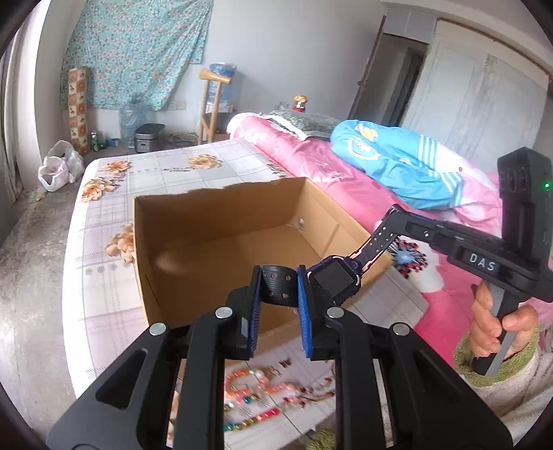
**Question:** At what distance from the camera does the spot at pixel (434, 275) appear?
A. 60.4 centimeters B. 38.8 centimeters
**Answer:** B. 38.8 centimeters

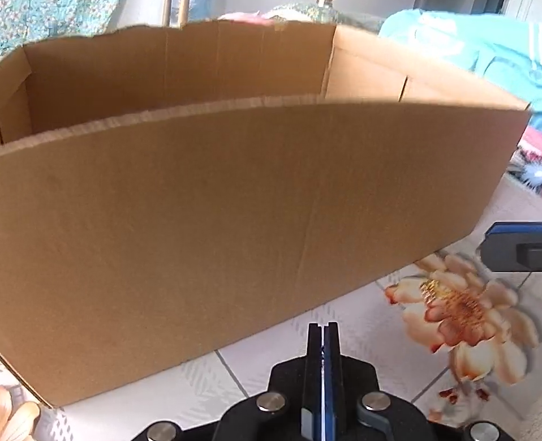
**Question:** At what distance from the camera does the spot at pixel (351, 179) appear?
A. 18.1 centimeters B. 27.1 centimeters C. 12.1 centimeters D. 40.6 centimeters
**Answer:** C. 12.1 centimeters

